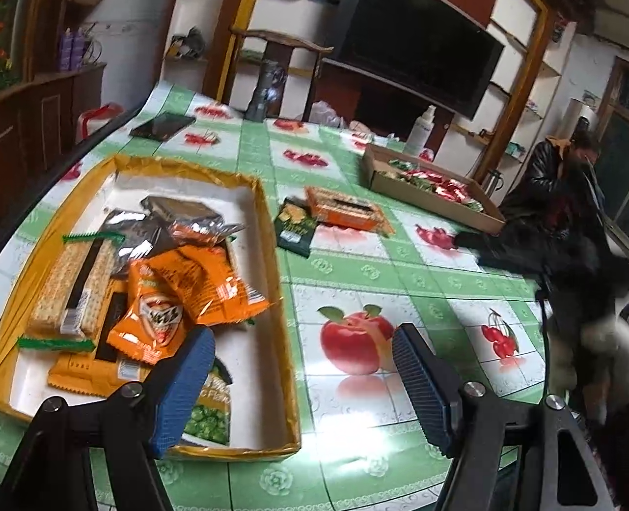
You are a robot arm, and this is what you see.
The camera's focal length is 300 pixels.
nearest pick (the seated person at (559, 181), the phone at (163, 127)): phone
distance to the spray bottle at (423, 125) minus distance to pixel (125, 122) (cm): 21.2
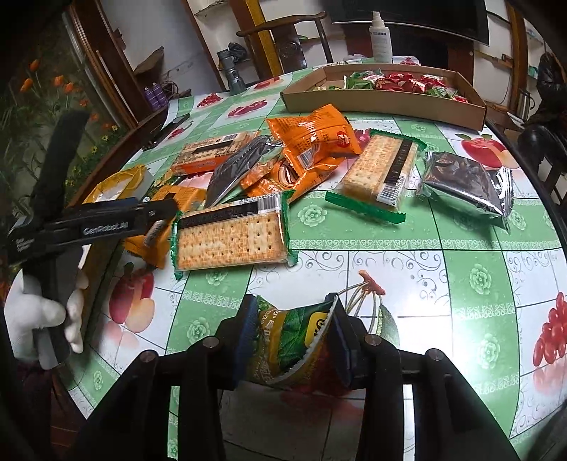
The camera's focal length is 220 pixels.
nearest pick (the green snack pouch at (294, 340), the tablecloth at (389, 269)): green snack pouch
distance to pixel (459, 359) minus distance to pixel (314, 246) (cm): -7.1
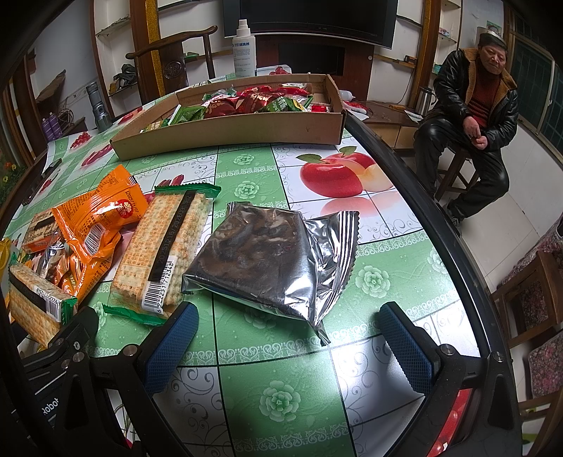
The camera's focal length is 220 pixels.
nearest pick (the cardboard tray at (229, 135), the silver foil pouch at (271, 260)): silver foil pouch
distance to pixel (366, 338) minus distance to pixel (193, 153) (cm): -11.4
